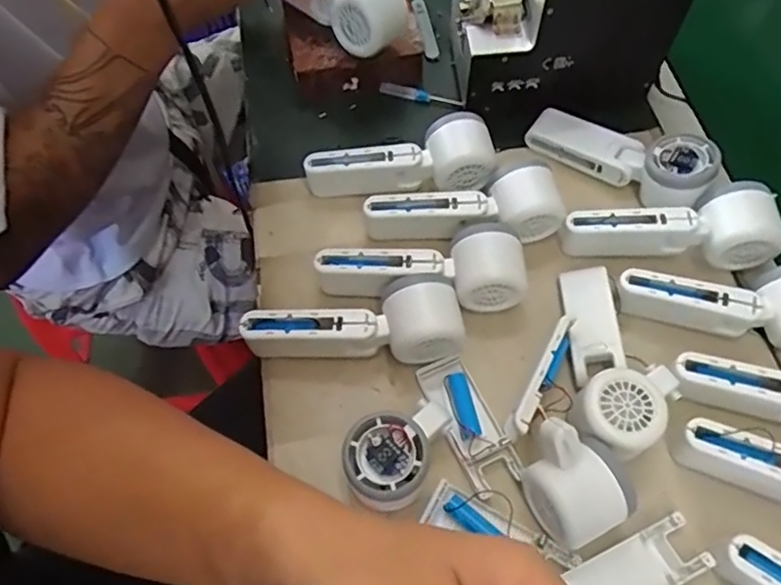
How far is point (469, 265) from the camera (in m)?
0.458
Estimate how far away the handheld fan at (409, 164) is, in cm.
53.5
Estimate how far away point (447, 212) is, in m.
0.484
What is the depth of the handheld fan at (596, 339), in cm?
45.9
